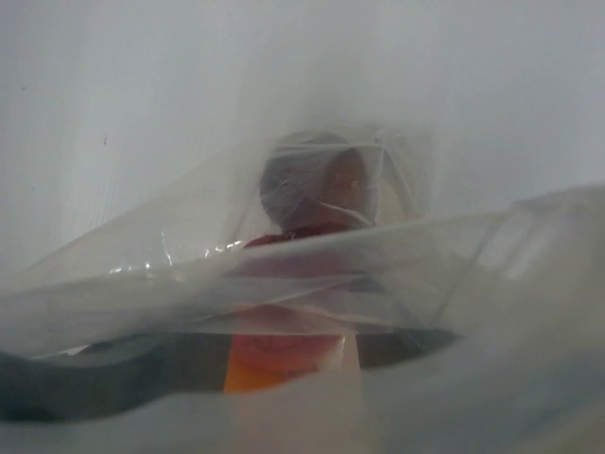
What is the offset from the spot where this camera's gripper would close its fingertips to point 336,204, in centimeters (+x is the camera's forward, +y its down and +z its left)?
(5.3, -3.4, -2.2)

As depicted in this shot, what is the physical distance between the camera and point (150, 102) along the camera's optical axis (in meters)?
0.241

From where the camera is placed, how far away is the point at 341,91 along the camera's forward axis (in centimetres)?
20.6

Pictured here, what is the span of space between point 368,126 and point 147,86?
0.148 m

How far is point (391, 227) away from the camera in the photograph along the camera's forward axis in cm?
19.7

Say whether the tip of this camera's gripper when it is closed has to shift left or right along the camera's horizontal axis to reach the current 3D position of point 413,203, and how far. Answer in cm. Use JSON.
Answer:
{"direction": "right", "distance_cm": 6.3}

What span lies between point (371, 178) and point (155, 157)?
5.56 inches

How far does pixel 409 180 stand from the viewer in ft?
0.645

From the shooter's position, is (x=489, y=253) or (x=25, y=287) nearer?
(x=489, y=253)

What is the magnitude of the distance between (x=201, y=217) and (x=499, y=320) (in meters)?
0.179

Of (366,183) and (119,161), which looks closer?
(366,183)

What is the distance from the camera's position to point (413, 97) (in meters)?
0.195

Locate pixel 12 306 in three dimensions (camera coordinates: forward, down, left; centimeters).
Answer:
(27.0, 5.7, 21.4)

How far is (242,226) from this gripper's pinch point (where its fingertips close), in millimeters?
86

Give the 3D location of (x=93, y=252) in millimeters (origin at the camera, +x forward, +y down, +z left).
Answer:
(259, 15, 148)

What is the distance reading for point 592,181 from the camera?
0.173m

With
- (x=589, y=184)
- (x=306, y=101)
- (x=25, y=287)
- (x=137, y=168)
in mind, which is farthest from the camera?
(x=25, y=287)

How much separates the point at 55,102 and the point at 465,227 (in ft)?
0.944

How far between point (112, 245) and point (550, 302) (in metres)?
0.267

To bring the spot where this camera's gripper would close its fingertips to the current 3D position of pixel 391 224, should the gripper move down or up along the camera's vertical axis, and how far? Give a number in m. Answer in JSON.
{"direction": "up", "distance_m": 0.023}

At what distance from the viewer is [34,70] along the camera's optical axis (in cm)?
26.9

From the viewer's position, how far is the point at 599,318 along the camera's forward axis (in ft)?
0.574

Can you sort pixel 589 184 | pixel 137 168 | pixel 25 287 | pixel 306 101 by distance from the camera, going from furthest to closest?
pixel 25 287, pixel 137 168, pixel 306 101, pixel 589 184

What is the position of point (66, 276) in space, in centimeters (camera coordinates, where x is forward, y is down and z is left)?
(26.5, 3.4, 17.0)

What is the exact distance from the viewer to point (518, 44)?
181 mm

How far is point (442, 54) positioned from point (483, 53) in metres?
0.019

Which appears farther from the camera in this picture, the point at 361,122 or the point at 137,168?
the point at 137,168
